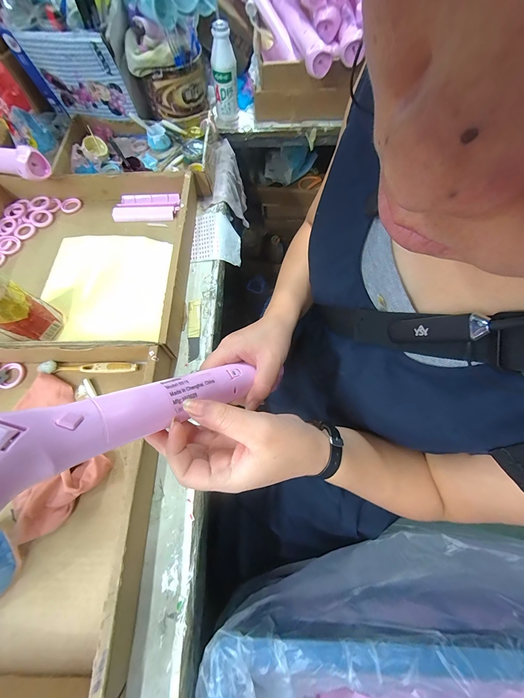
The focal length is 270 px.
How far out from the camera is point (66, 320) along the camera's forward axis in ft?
1.382

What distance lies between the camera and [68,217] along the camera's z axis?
515mm

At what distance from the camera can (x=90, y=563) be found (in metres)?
0.305

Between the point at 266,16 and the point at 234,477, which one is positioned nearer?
the point at 234,477

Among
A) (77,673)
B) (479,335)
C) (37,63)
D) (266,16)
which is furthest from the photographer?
(266,16)

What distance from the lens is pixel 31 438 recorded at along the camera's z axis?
0.136 meters

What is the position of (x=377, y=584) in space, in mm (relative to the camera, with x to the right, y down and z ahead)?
(155, 317, 364)

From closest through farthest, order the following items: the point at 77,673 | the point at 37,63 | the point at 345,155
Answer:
the point at 345,155
the point at 77,673
the point at 37,63

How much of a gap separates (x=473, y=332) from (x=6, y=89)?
72.8cm

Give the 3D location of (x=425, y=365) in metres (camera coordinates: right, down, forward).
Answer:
(0.128, 0.013, 0.213)

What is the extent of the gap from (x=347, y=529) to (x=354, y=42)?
0.819 metres

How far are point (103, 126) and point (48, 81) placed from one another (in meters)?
0.097

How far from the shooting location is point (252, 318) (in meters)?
1.140

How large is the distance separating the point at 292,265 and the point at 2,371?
0.440 m

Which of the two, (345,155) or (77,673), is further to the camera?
(77,673)

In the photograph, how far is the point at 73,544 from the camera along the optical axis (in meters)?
0.311

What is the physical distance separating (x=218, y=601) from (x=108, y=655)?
213 mm

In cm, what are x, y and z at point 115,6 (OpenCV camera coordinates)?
(-25.2, -58.9, 46.6)

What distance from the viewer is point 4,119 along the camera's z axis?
0.465 m

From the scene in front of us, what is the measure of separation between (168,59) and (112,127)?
0.178 m

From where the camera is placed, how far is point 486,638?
0.274 meters

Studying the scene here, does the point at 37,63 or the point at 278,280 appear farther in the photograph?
the point at 37,63

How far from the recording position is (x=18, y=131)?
1.562 ft
